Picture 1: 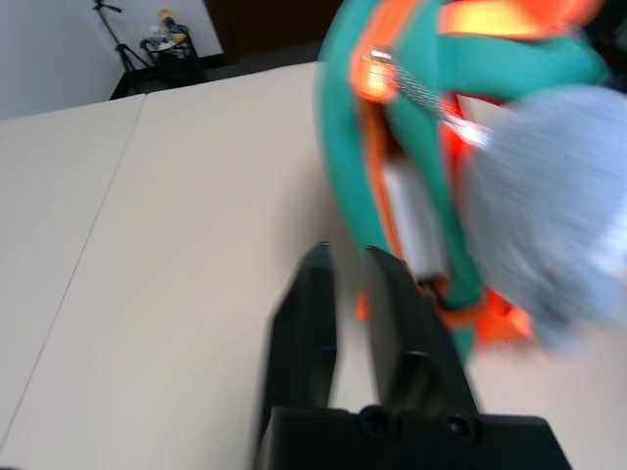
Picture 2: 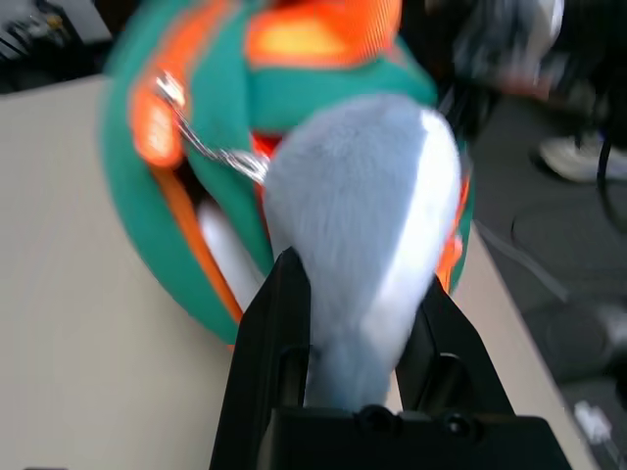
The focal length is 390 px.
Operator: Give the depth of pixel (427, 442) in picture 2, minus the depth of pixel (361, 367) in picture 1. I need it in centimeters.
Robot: -26.1
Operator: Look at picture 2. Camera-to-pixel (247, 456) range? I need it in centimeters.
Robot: 6.2
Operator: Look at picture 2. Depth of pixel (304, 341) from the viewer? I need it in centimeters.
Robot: 8.4
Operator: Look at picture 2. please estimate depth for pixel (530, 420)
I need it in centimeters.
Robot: 6.5
